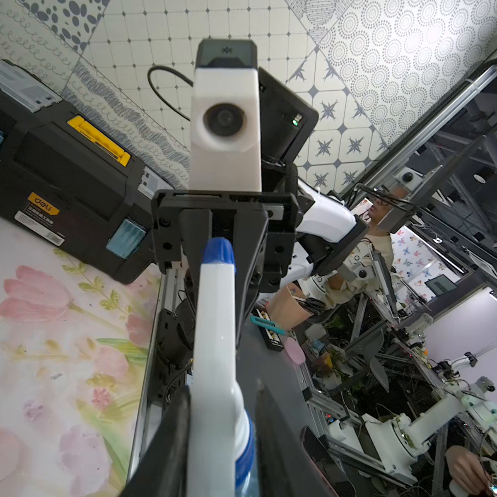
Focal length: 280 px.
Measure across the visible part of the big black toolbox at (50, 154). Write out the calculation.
Real span ≈ 23.6 cm
Edge pixels: (14, 222), (76, 108)
Span in pixels = √((76 − 14)² + (222 − 108)²) = 130 px
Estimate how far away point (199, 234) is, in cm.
16.6
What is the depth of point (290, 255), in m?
0.21
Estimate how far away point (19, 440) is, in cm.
32.1
